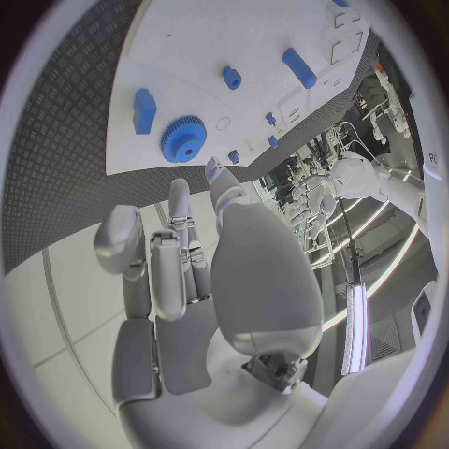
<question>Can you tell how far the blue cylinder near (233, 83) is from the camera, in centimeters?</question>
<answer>Around 8.3 cm.</answer>
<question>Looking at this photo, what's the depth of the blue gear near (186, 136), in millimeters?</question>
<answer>Around 128 mm.</answer>
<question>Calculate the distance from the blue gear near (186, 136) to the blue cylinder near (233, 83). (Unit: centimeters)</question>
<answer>Around 6.9 cm.</answer>
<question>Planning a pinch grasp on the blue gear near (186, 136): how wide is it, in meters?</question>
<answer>Around 0.057 m.</answer>
